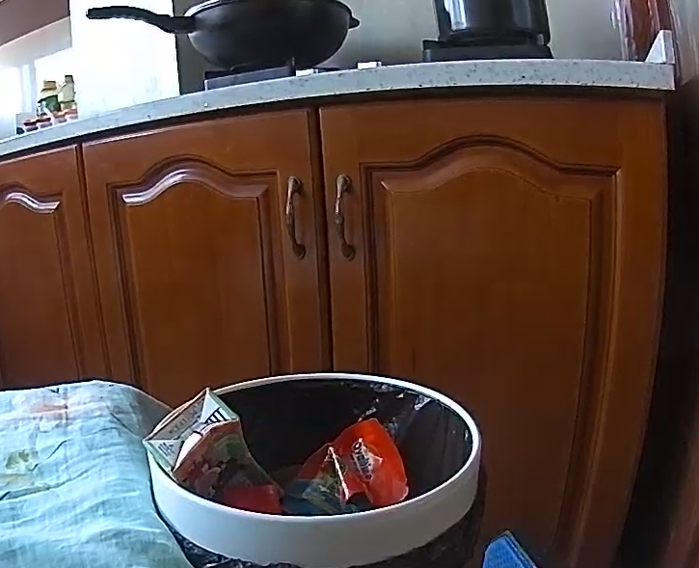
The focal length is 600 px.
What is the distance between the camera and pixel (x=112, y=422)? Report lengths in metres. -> Pixel (x=112, y=422) sits about 0.41 metres away.
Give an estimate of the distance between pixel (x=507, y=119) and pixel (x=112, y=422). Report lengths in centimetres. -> My estimate is 55 centimetres.
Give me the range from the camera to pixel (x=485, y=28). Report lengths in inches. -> Roughly 34 inches.
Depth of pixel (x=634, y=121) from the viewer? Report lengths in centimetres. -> Maybe 63 centimetres.
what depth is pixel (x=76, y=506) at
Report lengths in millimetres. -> I'd say 291 millimetres.
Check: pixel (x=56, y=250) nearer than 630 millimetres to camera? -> no
